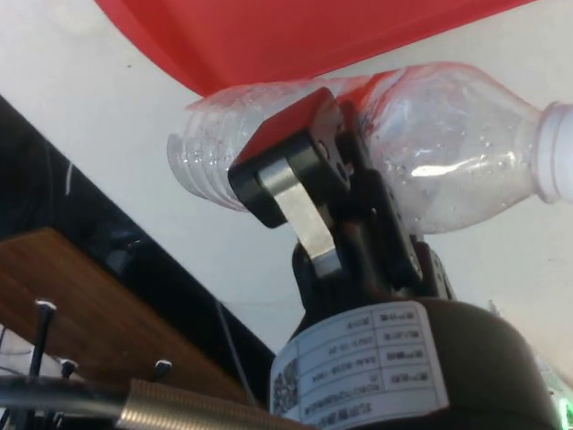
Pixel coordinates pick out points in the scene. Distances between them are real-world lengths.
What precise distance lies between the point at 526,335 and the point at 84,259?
0.667 metres

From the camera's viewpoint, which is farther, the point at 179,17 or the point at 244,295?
the point at 244,295

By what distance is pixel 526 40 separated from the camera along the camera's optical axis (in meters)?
0.435

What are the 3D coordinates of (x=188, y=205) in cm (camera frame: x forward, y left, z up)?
(67.2, 11.9, 1.2)

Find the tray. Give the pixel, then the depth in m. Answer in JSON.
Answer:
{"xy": [294, 26], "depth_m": 0.463}

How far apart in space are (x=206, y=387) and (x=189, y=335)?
0.610 ft

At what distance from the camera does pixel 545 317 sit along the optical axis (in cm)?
70.3

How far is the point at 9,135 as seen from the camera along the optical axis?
109.5 centimetres

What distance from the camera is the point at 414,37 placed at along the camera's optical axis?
0.433m

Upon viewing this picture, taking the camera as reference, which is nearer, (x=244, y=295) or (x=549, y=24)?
(x=549, y=24)

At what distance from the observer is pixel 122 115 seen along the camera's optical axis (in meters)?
0.580

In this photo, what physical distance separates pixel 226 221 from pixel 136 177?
4.64 inches

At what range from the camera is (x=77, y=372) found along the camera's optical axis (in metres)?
1.283

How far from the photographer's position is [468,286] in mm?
686

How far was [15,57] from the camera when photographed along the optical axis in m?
0.551

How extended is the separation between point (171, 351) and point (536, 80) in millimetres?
851

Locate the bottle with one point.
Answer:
(431, 159)

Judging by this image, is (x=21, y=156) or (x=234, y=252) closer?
(x=234, y=252)

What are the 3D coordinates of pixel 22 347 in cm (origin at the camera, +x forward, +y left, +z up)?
(126.3, 59.6, -29.9)
